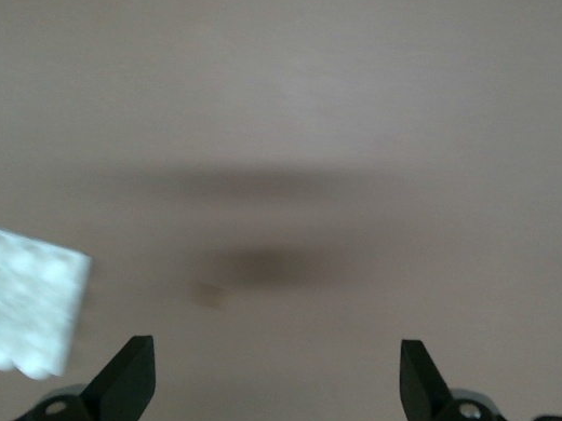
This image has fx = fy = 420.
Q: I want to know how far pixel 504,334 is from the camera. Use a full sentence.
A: The range from the camera to pixel 504,334 is 17 in.
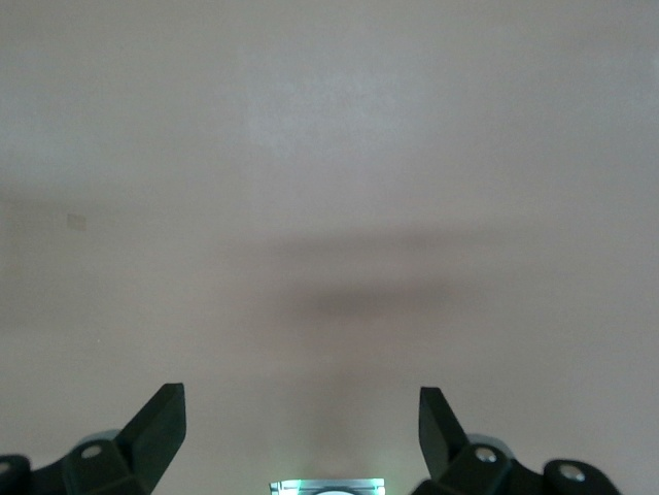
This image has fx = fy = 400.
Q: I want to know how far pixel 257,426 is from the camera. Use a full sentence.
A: The range from the camera to pixel 257,426 is 26 in.
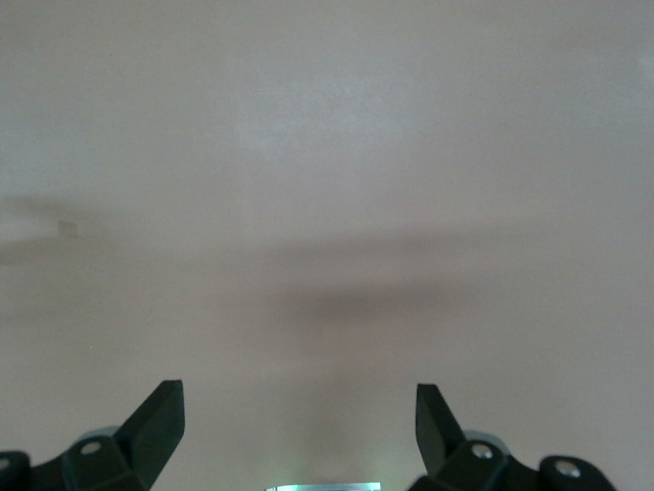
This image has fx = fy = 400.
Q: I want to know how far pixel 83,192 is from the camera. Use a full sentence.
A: The range from the camera to pixel 83,192 is 23 in.
